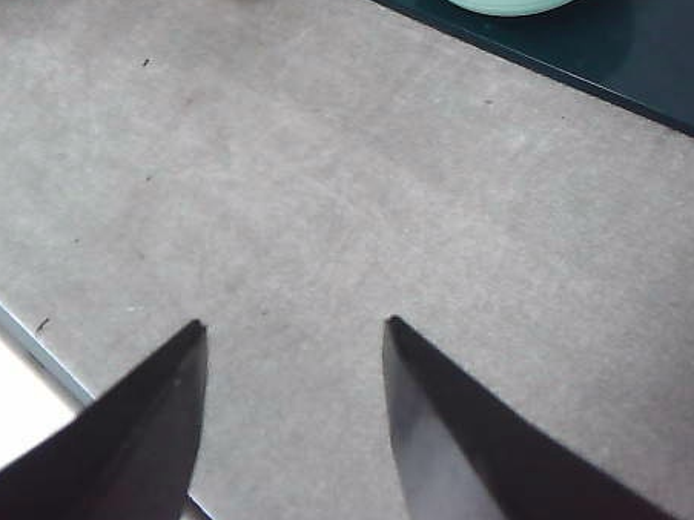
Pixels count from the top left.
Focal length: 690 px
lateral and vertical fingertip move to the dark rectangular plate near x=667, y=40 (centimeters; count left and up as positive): (-17.2, 1.4)
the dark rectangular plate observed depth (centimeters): 32.0
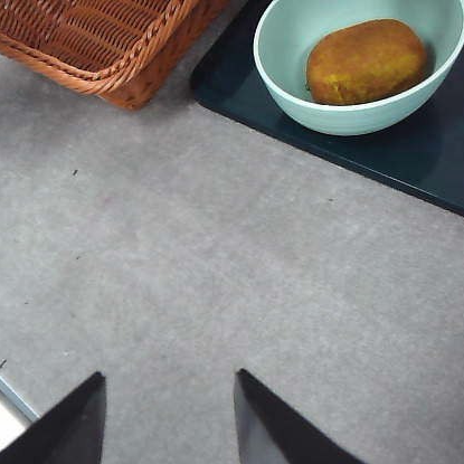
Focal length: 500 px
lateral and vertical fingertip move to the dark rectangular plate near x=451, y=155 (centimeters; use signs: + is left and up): (-17.3, 2.3)
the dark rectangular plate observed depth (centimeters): 31.0
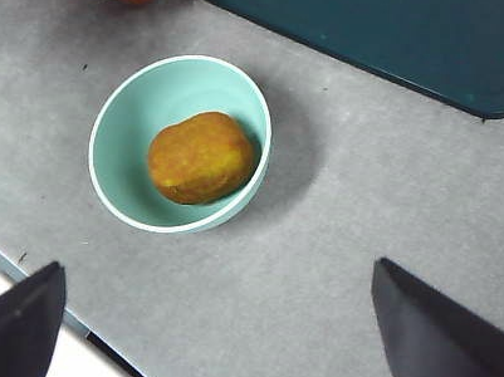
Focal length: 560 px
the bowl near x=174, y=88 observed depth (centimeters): 39.5
